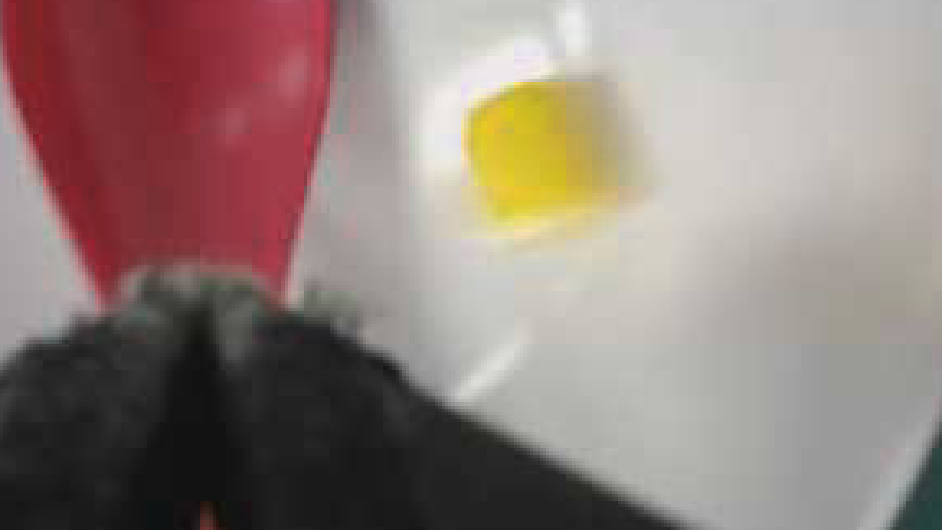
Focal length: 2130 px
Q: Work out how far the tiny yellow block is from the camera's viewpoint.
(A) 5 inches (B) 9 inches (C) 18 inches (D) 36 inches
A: B
